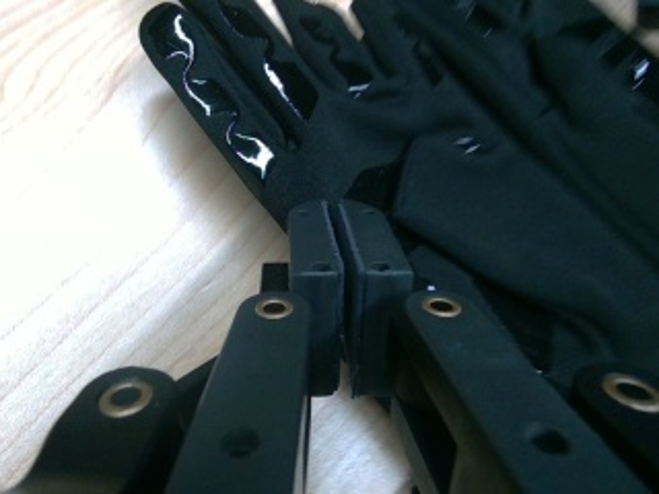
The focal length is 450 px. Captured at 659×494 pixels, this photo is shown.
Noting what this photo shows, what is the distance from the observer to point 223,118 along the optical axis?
119 millimetres

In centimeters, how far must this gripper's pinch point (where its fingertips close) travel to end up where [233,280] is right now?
3.0

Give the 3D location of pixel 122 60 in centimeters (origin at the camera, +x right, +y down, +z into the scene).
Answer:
(-6.4, -5.8, 13.5)

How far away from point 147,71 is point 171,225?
0.053m

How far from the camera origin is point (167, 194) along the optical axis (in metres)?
0.122

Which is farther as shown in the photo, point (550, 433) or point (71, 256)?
point (71, 256)

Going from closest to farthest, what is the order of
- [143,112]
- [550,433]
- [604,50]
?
[550,433] < [143,112] < [604,50]

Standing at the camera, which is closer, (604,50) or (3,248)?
(3,248)

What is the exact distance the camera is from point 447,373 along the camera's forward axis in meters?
0.060

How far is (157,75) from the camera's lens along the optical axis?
13.4 cm

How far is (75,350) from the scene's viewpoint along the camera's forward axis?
101 mm

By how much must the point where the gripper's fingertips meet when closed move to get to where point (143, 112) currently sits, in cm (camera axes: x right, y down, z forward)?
(-5.9, -4.2, 1.8)

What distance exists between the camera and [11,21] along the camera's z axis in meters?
0.129

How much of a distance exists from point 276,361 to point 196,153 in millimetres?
83

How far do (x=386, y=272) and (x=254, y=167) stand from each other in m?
0.052

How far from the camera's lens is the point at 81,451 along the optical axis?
0.049 meters

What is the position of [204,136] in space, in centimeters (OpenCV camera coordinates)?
(-3.6, -3.2, 12.8)

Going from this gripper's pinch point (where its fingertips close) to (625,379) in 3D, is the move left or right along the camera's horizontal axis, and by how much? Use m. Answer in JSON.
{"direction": "right", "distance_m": 0.036}

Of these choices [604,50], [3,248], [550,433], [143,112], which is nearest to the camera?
[550,433]

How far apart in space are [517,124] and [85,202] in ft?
0.513

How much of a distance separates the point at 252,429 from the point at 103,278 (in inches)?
2.98

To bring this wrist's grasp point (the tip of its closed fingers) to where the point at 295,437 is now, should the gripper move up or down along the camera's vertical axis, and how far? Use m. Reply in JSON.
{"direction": "down", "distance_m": 0.020}

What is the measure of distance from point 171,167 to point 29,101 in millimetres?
44

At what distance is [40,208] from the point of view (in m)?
0.111

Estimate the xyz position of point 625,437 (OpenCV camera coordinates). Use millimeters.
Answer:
(34, 22, 53)

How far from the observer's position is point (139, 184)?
12.1cm
